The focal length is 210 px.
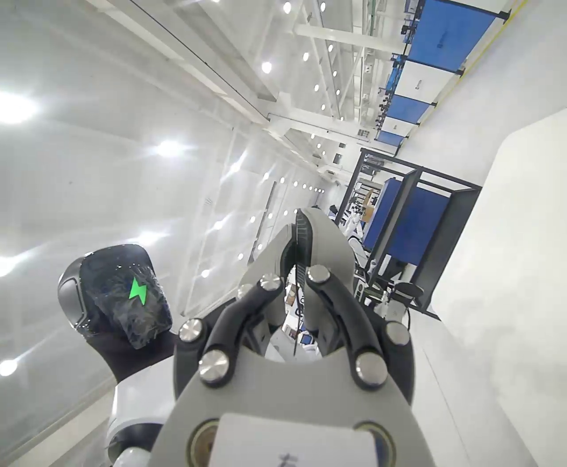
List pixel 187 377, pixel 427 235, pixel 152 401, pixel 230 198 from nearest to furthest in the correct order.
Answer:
pixel 187 377, pixel 152 401, pixel 427 235, pixel 230 198

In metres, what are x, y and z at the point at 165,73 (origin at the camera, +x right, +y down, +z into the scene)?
(-1.715, -2.091, 2.798)

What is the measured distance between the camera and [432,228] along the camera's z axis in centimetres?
165.3

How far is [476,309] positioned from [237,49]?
14.712ft

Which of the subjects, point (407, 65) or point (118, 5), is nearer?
point (118, 5)

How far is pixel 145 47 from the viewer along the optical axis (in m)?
2.467

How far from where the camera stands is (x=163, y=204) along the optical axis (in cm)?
354.7

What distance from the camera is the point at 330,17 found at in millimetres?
4268

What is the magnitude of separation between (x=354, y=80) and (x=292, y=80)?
6.436ft

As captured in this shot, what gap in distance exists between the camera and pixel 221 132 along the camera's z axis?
403.7 centimetres

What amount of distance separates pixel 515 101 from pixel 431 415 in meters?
2.665

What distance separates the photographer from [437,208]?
1.631 m

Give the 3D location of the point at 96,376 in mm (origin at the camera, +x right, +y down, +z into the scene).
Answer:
(-3204, 2519, 3201)

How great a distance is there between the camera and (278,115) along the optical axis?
5.009 m

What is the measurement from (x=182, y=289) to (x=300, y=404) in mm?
5266

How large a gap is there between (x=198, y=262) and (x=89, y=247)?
6.759 feet

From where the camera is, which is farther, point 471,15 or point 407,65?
point 407,65

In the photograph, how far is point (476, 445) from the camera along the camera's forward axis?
89.5 cm

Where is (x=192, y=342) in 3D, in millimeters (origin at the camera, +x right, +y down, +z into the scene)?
(-31, 39, 68)

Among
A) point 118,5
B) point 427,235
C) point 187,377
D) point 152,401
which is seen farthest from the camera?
point 118,5

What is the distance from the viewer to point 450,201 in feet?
5.124

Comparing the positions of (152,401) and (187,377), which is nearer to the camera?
(187,377)

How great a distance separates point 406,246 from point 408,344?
190.3 cm
